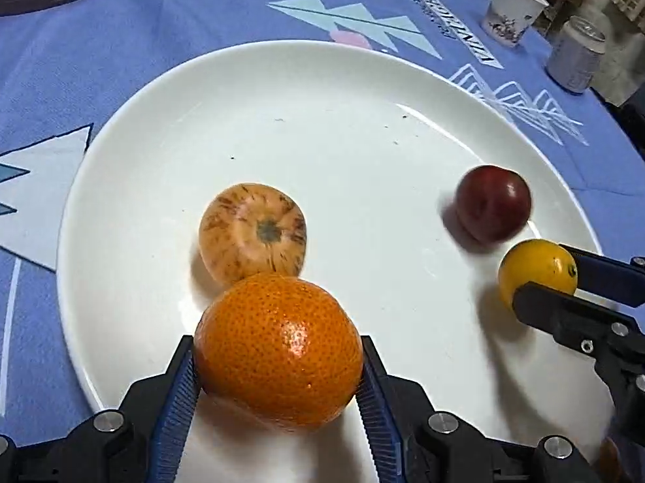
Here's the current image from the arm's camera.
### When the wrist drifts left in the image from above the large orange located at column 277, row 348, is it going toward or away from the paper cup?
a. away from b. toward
a. away from

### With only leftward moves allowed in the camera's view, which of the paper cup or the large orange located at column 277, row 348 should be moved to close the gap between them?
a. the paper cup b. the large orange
a. the paper cup

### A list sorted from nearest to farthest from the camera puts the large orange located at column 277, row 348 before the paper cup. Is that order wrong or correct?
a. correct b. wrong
a. correct

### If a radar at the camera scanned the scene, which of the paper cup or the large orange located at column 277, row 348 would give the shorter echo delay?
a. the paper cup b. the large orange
b. the large orange

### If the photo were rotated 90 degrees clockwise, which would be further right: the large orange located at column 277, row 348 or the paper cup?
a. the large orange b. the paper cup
b. the paper cup

